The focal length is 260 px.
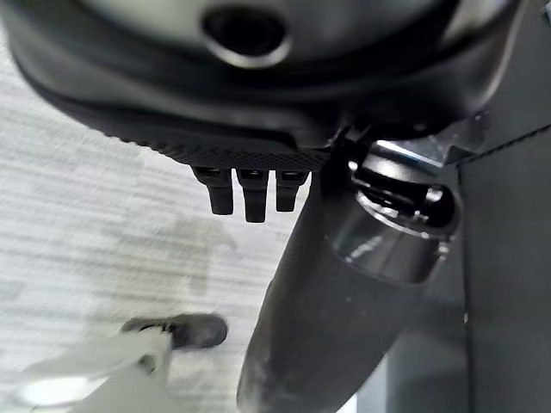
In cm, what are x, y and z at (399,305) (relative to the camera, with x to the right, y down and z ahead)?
(2.8, 2.2, 6.6)

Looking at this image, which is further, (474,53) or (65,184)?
(65,184)

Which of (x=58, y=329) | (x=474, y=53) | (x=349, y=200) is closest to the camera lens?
(x=474, y=53)

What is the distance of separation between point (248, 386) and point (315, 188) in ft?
0.269

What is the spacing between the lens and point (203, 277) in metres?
0.551

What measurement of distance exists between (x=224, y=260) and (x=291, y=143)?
55.0cm

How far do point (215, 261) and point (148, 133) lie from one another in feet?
1.753

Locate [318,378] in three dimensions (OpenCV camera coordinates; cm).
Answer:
(0.9, 4.9, 8.0)

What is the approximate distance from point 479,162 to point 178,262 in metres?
0.773

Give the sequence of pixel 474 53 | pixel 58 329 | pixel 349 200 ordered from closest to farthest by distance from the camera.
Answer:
pixel 474 53 → pixel 349 200 → pixel 58 329

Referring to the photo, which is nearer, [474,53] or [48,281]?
[474,53]

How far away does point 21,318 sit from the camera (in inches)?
17.48

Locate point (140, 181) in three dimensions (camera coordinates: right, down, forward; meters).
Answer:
(-0.309, -0.074, 0.548)

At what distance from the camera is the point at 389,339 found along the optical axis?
7.1cm

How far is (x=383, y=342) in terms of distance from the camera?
0.234ft

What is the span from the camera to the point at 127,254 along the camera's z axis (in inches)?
20.27

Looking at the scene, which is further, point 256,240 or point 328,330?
point 256,240

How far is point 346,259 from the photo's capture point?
0.064m

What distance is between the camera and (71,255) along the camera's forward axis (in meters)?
0.486

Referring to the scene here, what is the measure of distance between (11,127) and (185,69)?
0.715 m

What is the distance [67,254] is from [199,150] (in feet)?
1.874

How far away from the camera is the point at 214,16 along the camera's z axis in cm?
4.1

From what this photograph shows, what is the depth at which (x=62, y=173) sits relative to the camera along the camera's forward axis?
509 millimetres
